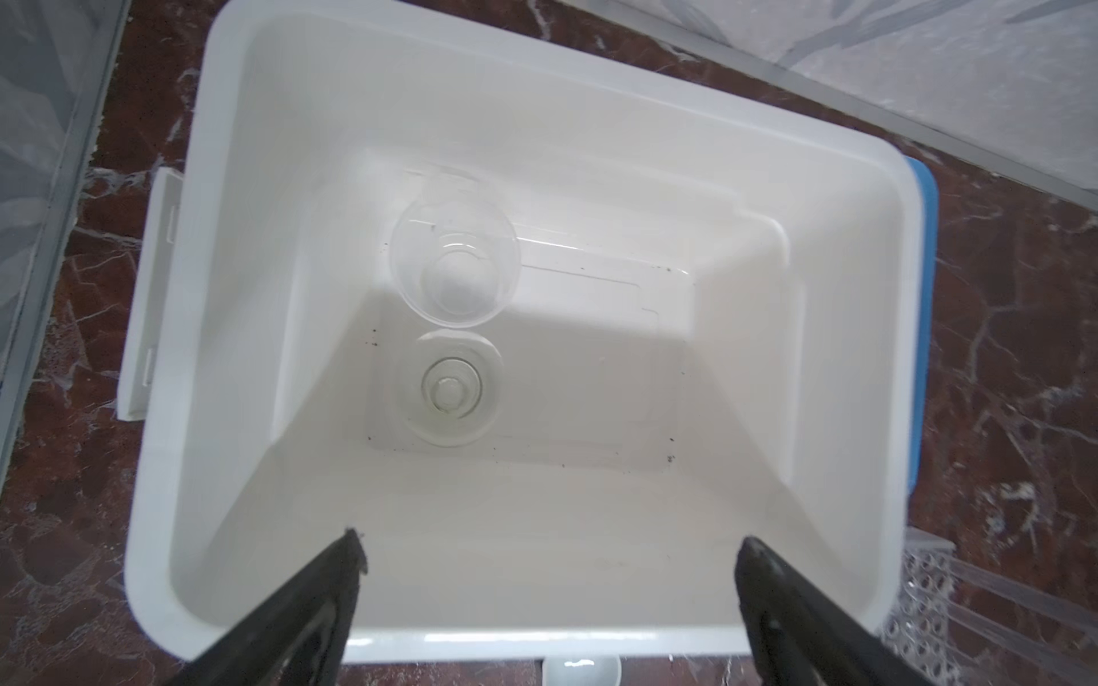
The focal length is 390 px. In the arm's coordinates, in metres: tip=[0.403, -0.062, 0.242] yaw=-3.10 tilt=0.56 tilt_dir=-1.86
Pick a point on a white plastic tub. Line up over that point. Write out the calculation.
White plastic tub: pixel (703, 332)
Where the gripper would land: (488, 425)
Error right in the picture ~ 0.189 m
Error up in the picture ~ 0.072 m
Picture right, in the arm's axes = (cos(yaw), sin(yaw)) = (cos(-3.10), sin(-3.10)) = (-0.999, -0.042)
Picture up, in the arm's axes = (-sin(yaw), cos(yaw)) = (0.042, -0.999)
Move = error right * picture right + error up * picture up = 0.189 * (-0.999, -0.042) + 0.072 * (0.042, -0.999) = (-0.186, -0.080) m
New position = tip + move = (0.403, -0.062) + (-0.186, -0.080) = (0.217, -0.142) m
Distance to move = sqrt((-0.186)**2 + (-0.080)**2) = 0.202 m
Lined up to begin with (within 0.02 m)? 0.202 >= 0.02, so no
